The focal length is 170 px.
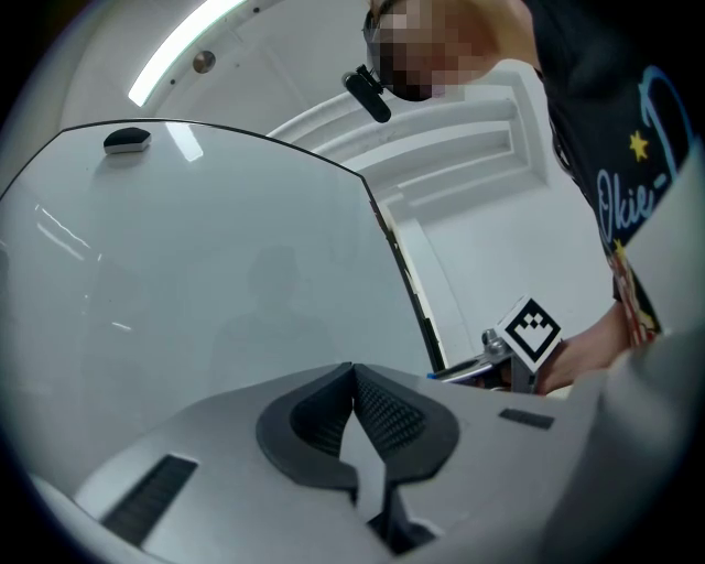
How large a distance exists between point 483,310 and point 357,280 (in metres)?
0.599

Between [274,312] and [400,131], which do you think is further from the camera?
[400,131]

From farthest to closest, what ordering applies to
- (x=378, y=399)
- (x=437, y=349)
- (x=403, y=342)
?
(x=437, y=349)
(x=403, y=342)
(x=378, y=399)

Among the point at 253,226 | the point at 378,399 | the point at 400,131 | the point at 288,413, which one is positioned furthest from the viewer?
the point at 400,131

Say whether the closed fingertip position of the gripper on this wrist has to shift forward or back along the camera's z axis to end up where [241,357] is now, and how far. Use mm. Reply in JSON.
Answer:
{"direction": "forward", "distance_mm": 50}

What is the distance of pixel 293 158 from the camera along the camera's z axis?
0.389m

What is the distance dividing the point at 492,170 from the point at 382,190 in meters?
0.722

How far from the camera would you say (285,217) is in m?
0.286

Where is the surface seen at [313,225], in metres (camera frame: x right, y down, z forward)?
(-0.079, -0.114, 0.317)

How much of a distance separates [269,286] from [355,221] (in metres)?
0.275

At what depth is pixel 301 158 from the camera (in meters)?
0.410

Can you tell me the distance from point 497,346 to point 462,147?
1.163m

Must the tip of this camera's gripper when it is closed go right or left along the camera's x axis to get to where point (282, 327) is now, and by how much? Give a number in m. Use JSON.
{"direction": "left", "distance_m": 0.100}

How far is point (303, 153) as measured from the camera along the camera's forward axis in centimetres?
43.0

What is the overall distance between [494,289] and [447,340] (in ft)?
1.018

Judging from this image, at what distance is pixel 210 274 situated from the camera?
176mm

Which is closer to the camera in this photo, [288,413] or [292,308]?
[288,413]

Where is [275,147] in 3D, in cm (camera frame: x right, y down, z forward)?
(-22.0, -38.7, 37.1)

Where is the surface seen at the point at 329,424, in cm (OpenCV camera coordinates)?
(-1.3, 8.0, 7.6)

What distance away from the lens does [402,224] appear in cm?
77.4

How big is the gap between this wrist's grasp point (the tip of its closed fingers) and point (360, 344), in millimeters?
156

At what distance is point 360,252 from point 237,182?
0.961 feet

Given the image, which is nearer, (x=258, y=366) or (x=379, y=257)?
(x=258, y=366)

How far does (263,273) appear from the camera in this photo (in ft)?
0.722

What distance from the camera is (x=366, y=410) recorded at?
0.085 m

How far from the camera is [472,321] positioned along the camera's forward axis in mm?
581

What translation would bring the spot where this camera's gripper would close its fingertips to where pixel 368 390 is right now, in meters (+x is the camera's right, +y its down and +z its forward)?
(0.001, 0.008, -0.026)
